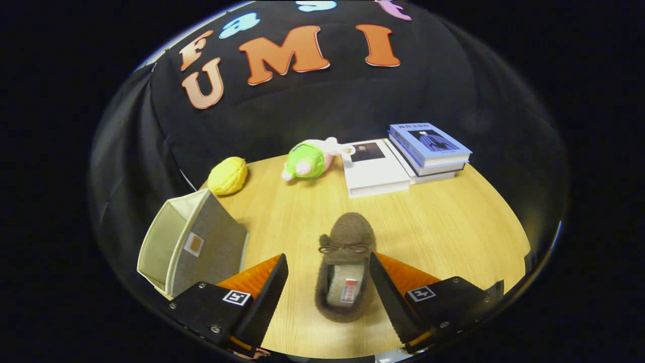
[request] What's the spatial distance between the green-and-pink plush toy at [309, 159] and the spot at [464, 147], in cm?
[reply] They're about 43.5 centimetres apart.
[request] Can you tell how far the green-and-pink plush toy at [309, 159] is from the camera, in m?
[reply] That's 0.427 metres.
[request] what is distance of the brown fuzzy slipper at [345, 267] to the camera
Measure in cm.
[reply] The depth is 21.7 centimetres.
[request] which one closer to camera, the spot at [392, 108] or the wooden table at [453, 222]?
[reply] Going with the wooden table at [453, 222].
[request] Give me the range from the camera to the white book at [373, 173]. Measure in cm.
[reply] Maybe 41.9 centimetres.
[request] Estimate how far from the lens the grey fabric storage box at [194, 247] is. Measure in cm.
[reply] Roughly 18.4 centimetres.
